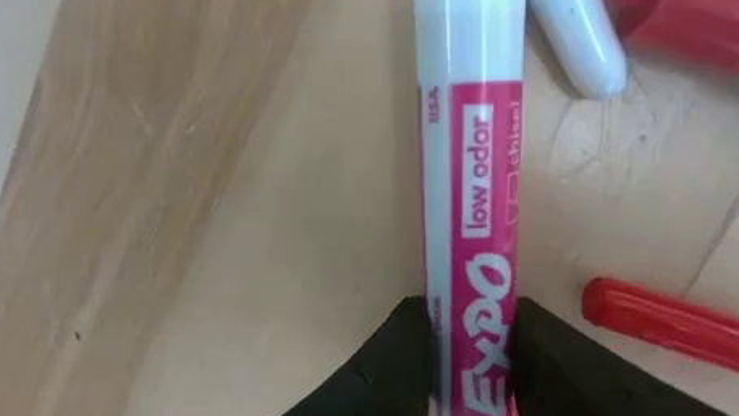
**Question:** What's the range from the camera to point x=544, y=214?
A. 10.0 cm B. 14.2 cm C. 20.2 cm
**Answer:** A

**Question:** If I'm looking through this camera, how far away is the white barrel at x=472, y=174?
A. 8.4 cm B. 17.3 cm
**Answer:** A

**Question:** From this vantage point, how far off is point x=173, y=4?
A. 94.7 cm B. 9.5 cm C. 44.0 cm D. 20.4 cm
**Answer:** B

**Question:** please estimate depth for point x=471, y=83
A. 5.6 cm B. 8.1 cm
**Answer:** B

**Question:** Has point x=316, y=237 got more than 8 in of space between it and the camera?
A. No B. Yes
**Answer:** A

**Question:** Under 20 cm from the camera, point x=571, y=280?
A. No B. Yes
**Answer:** B

